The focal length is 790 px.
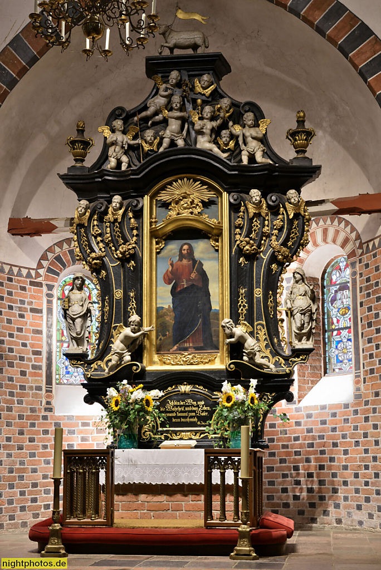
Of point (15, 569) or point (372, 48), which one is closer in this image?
point (15, 569)

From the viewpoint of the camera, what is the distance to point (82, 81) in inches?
510

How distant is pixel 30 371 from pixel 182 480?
14.6 feet

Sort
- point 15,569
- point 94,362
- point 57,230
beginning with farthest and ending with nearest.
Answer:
point 57,230 > point 94,362 > point 15,569

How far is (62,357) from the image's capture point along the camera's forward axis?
42.8 ft

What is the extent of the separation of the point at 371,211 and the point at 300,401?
3279 mm

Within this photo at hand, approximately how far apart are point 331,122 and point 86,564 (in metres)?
7.93

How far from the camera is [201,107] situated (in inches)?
435

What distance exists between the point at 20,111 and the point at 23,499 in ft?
19.4

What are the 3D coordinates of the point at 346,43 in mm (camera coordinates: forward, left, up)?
(10875, -2148, 3328)

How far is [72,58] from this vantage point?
41.1ft

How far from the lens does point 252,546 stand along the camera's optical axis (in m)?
7.98

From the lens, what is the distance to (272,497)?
40.3 ft

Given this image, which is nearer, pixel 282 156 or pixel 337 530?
pixel 337 530

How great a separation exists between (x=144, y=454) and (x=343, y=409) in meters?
4.04

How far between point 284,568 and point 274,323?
3.88 metres

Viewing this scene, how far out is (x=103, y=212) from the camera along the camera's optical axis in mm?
10969

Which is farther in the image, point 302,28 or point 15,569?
point 302,28

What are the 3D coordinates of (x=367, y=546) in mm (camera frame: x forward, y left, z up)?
(9148, -2052, -3025)

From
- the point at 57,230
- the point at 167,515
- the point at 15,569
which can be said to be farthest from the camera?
the point at 57,230

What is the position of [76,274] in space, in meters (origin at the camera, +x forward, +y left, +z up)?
(13.62, 1.97, 0.18)

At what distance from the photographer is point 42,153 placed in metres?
13.0

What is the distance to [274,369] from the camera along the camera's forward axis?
10.1 m
